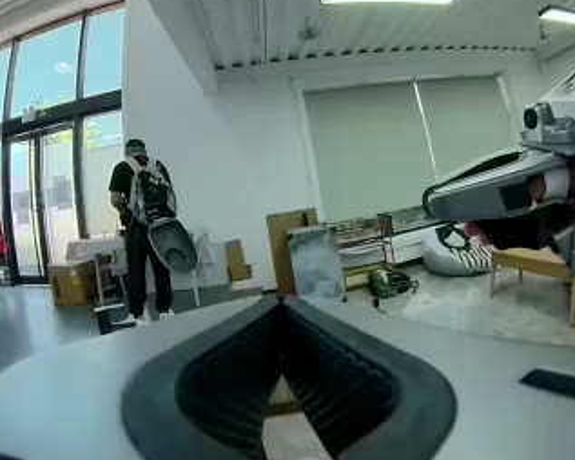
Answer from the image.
What depth would a depth sensor at the camera report for the backpack at [151, 191]?
1.92 m.
How far away does the spot at pixel [383, 283] sit from the point where this was shot?
2.74 m.
